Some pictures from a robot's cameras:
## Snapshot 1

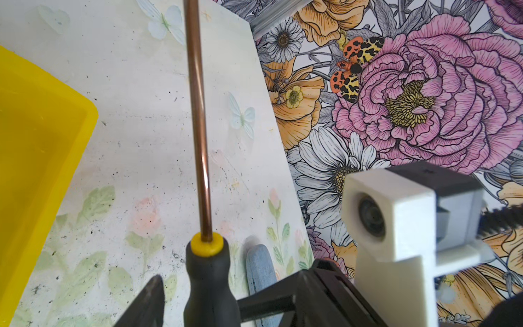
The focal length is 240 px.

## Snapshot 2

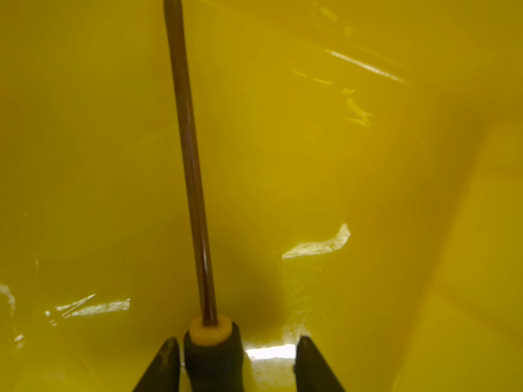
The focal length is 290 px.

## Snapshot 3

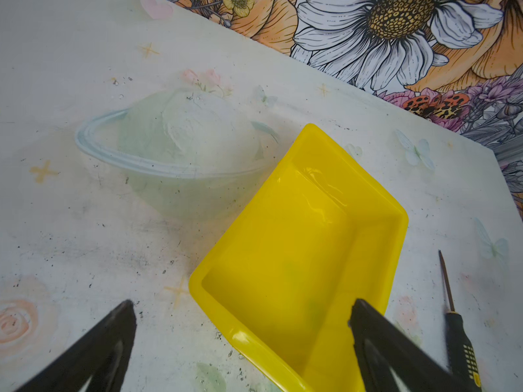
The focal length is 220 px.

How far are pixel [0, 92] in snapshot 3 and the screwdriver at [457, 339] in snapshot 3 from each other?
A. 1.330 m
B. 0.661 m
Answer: B. 0.661 m
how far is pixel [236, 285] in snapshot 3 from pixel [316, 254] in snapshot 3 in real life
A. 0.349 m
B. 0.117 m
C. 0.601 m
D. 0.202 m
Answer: B. 0.117 m
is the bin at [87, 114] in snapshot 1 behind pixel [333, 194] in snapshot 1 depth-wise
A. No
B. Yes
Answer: A. No
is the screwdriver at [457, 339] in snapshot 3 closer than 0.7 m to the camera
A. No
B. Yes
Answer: B. Yes
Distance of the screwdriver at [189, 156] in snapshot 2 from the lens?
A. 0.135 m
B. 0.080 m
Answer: B. 0.080 m
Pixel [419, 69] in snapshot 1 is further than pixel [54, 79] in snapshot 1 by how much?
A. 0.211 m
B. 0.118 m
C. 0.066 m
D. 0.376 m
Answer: D. 0.376 m
